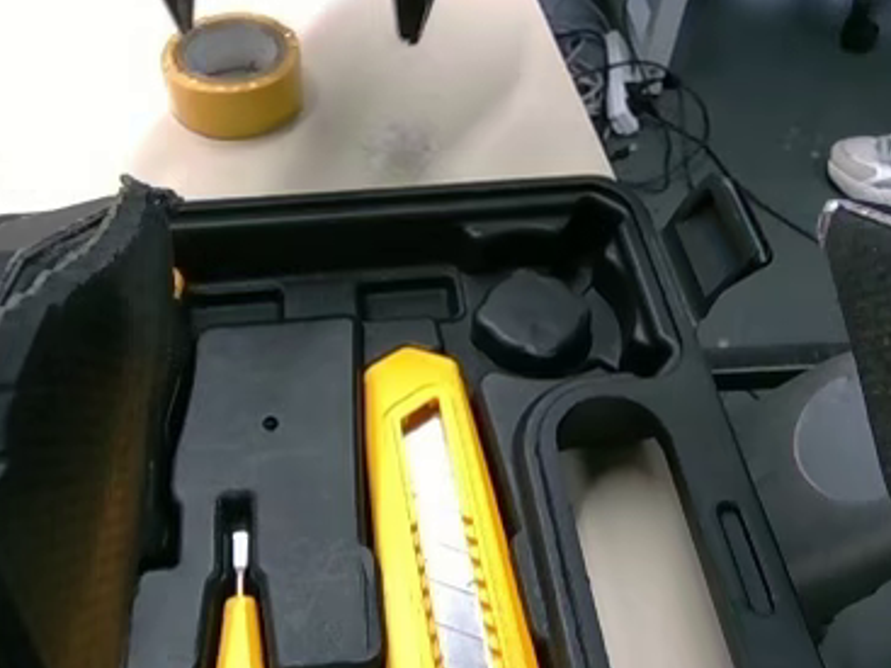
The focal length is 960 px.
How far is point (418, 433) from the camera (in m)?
0.248
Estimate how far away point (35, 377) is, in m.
0.062
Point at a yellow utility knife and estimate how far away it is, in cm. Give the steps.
Position in the image: (455, 574)
Opposite edges: (383, 587), (508, 558)
Size in pixels = √((508 − 383)² + (587 − 558)²) = 128 px
Actual size ≈ 2.9 cm
Depth = focal length × actual size / size in pixels = 960 × 2.9 / 128 = 21.8 cm
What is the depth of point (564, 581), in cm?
21.0
